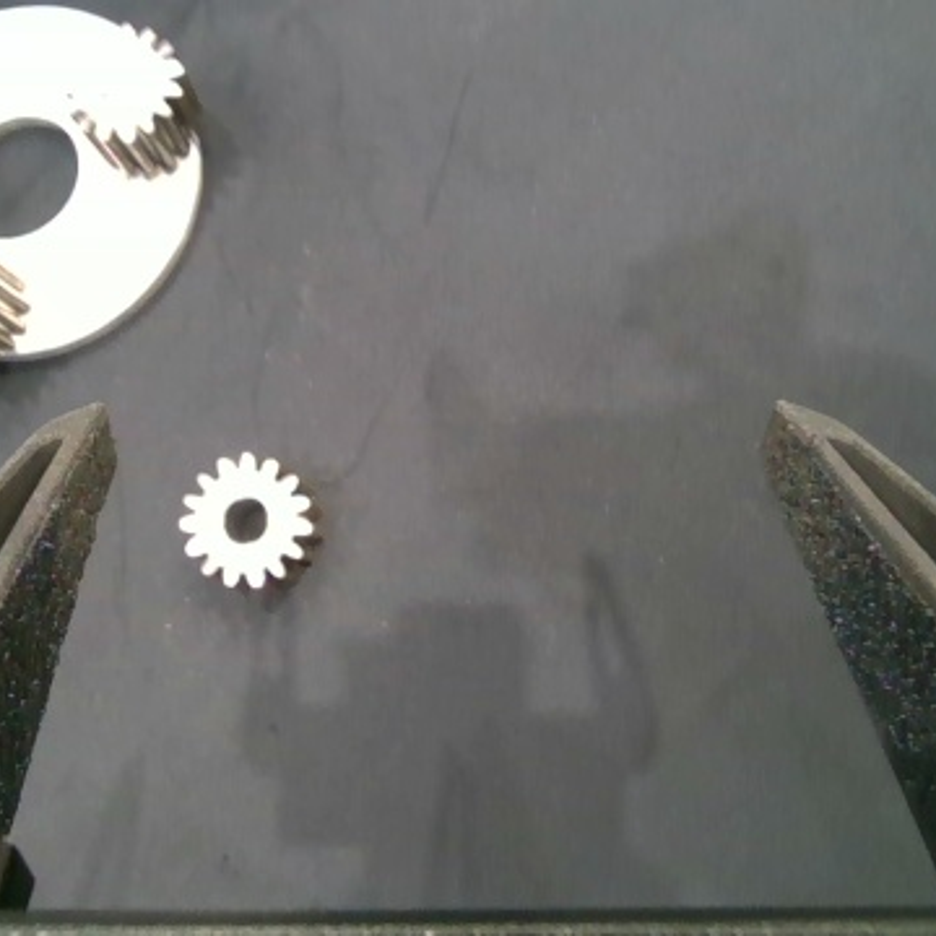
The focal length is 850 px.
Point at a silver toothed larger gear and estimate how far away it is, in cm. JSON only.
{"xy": [248, 523], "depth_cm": 27.4}
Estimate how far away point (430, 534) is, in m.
0.28
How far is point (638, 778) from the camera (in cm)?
26.3
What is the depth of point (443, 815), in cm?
26.8
